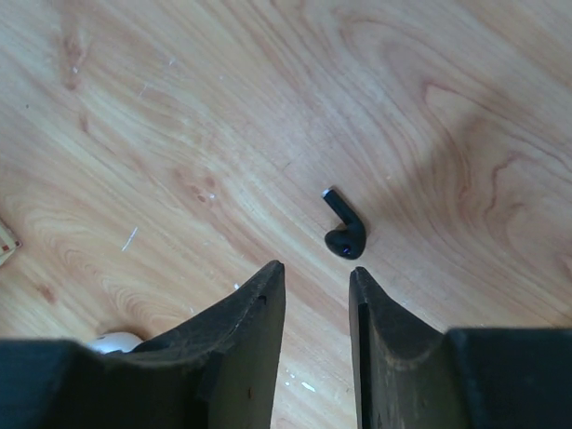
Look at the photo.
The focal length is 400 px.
Q1. fingertips to the glossy black earbud, forward component along the tool axis only? Answer in a sentence.
A1. Ignoring sideways offset, the glossy black earbud is ahead of the fingertips along the gripper's pointing direction by 23 mm.

Q2. Exercise: find the lateral displacement from the fingertips to the glossy black earbud. Answer in a sentence.
A2. To line the gripper up with the glossy black earbud, it needs to move 12 mm to the right.

